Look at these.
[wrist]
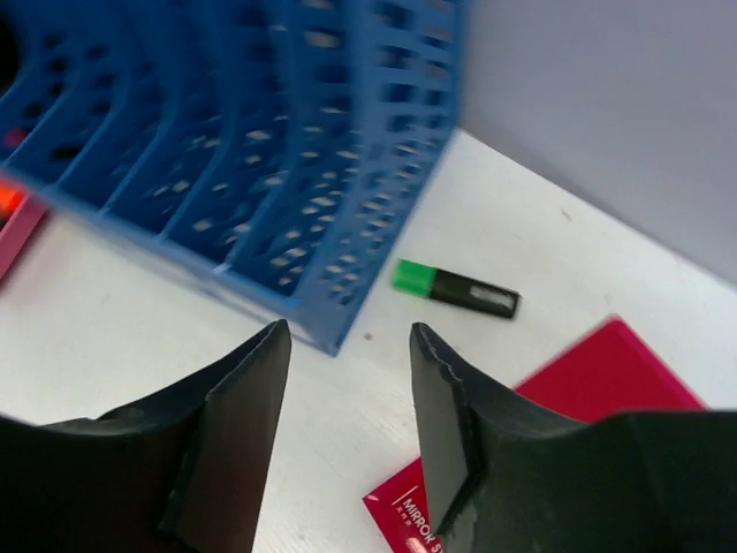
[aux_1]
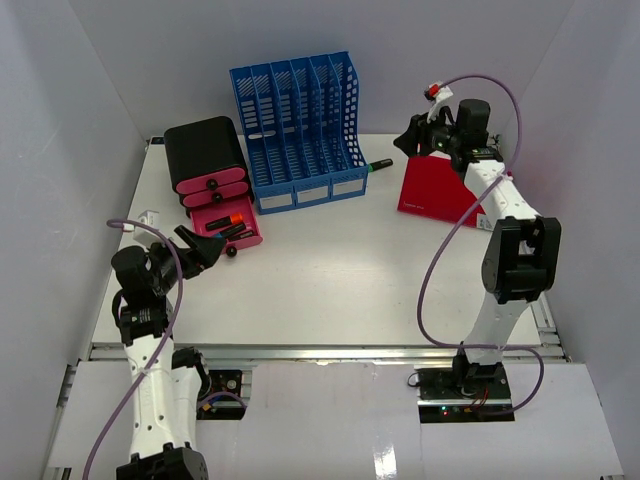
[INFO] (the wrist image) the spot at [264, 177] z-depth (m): 0.366
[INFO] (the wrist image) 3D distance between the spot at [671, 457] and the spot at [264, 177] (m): 0.364
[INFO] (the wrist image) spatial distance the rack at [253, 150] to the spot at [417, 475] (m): 0.274
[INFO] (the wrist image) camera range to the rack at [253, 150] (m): 0.349
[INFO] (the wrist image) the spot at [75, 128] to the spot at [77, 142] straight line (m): 0.011
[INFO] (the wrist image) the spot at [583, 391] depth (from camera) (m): 0.342
